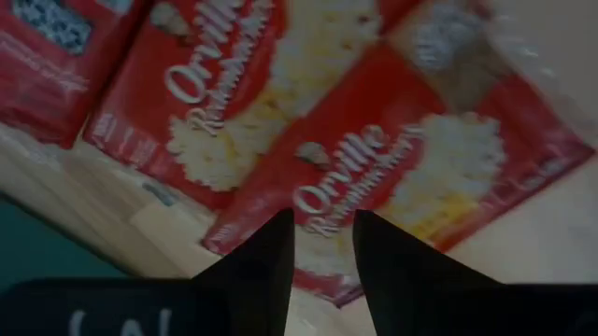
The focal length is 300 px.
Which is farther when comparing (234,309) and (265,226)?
(265,226)

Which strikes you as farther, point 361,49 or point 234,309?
point 361,49

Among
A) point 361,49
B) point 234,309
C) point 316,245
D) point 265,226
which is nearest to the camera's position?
point 234,309

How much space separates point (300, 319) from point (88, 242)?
162 millimetres

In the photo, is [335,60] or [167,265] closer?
[335,60]

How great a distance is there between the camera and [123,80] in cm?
13.4

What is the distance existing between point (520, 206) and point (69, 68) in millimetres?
224

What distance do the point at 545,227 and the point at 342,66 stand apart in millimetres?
140

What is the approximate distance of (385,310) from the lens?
7.8 cm

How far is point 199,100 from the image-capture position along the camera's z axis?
0.138 m

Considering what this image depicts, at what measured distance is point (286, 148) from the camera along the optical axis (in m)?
0.140

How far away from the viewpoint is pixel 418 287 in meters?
0.061

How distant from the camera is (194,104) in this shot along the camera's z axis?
140 millimetres

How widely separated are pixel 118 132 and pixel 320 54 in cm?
10.4

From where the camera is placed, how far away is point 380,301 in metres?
0.080

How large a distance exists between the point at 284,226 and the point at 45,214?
0.212 m

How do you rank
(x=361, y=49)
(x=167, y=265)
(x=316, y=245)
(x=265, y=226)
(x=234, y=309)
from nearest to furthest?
(x=234, y=309)
(x=265, y=226)
(x=361, y=49)
(x=316, y=245)
(x=167, y=265)

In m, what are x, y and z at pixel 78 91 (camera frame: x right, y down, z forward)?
(-0.099, -0.035, 0.133)

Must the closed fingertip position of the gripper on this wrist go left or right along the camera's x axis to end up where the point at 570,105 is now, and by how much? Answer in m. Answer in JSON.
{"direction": "right", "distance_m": 0.103}

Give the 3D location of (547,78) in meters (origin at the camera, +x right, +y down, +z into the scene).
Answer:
(0.101, -0.038, 0.123)

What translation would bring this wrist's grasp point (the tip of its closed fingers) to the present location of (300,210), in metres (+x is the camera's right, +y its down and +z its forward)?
(-0.011, 0.001, 0.042)

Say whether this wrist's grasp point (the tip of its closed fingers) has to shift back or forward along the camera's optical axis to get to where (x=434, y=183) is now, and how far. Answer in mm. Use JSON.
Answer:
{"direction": "forward", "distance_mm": 29}

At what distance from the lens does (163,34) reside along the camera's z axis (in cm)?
12.5

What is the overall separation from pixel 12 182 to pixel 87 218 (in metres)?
0.053

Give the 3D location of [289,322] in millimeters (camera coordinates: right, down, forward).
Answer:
(-9, 112, 221)

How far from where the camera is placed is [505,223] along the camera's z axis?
0.535 feet

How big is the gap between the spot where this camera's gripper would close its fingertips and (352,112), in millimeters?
49
